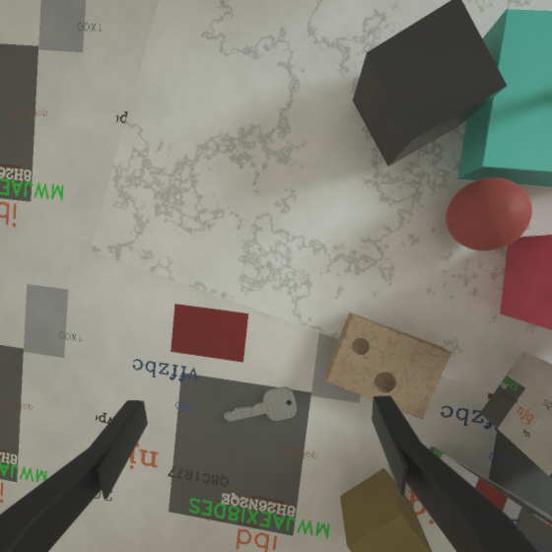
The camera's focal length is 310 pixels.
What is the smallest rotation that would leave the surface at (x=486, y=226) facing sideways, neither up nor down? 55°
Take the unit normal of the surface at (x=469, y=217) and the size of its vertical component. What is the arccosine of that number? 50°
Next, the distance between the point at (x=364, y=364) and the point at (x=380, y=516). 9.1 centimeters
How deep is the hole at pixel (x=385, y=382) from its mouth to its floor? 0.7 centimeters
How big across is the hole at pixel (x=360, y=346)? 1.1 centimeters
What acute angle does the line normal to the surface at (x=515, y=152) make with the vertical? 0°
